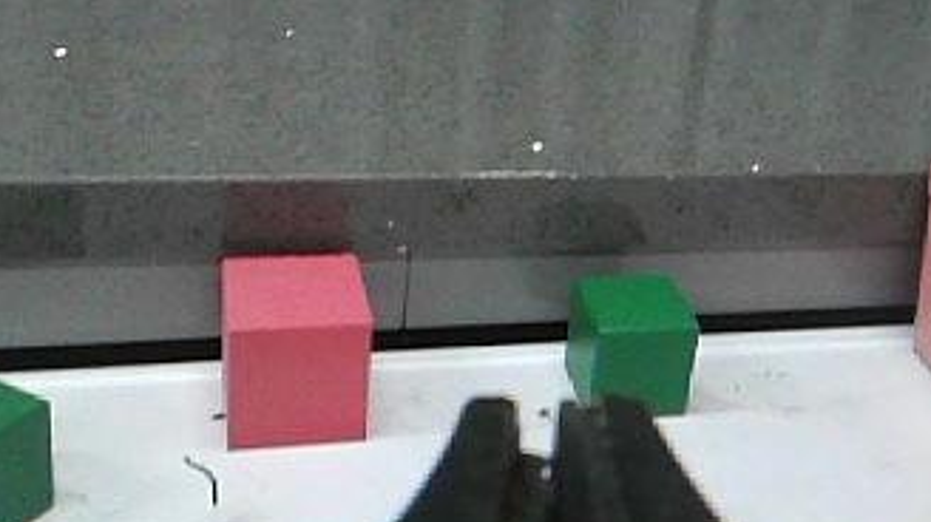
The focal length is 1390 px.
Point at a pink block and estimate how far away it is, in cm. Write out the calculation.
Location: (293, 313)
Opposite edges: (296, 256), (296, 441)
Span in pixels = 441 − 256 = 185 px
Actual span ≈ 8.0 cm
Depth = focal length × actual span / span in pixels = 1390 × 8.0 / 185 = 60.1 cm
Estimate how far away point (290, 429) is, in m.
0.594
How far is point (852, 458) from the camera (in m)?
0.634
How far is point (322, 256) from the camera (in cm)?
62.8
